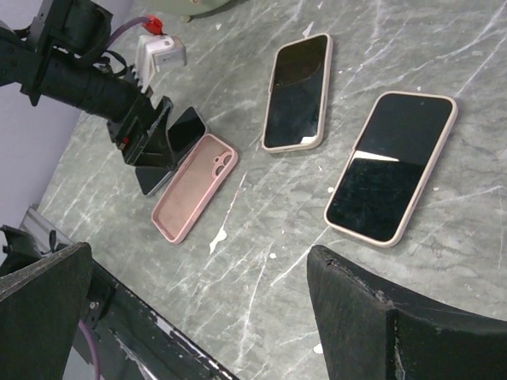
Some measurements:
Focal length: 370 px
- I need the actual distance from the pink phone case at pixel (210,162) to the cream phone case at pixel (344,230), not the on-screen one. Use centimeters.
- ~22.3cm
- Which has more distance from the camera: the pink phone case at pixel (210,162) or the cream phone case at pixel (344,230)?
- the pink phone case
- Longest visible extent of the pink phone case at pixel (210,162) (centimeters)?
- ~15.6cm
